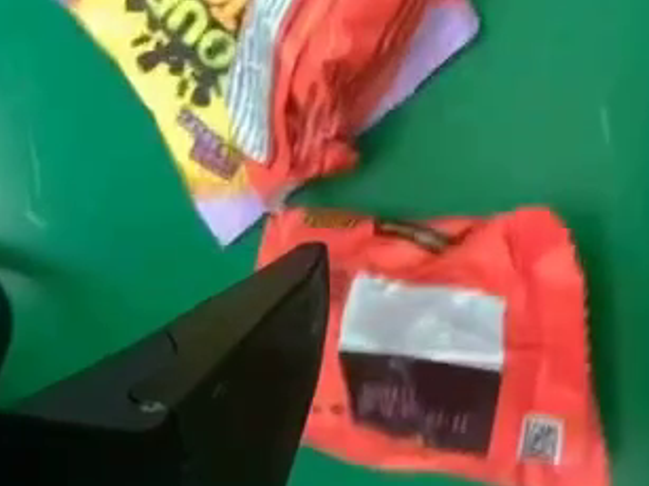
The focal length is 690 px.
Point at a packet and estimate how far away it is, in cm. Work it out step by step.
Location: (453, 391)
Endpoints: (433, 223), (435, 473)
Apparent size = sqrt((435 - 433)^2 + (473 - 223)^2) = 250 px
Actual size ≈ 4.5 cm
Distance from the camera = focal length * actual size / apparent size = 690 * 4.5 / 250 = 12.4 cm
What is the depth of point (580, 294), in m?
0.116
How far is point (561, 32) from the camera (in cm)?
13.8
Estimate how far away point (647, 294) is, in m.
0.129
